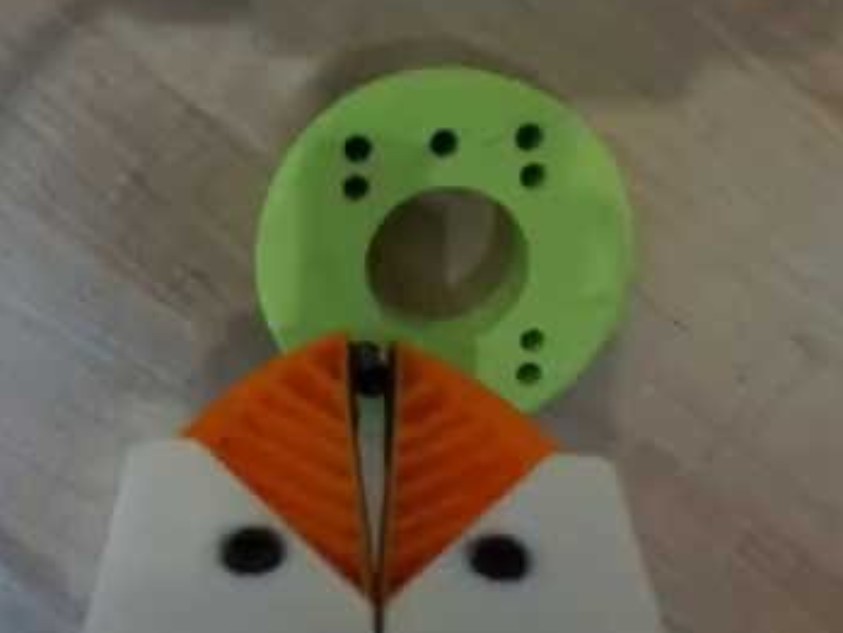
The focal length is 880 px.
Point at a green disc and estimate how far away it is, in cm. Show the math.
Location: (542, 211)
Opposite edges: (271, 183), (630, 272)
Size in pixels = √((630 − 271)² + (272 − 183)²) = 370 px
Physical size ≈ 8.6 cm
Depth = focal length × physical size ÷ size in pixels = 880 × 8.6 ÷ 370 = 20.5 cm
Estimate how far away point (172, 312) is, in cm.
22.4
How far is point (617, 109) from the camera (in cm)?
21.3
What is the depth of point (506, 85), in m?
0.196
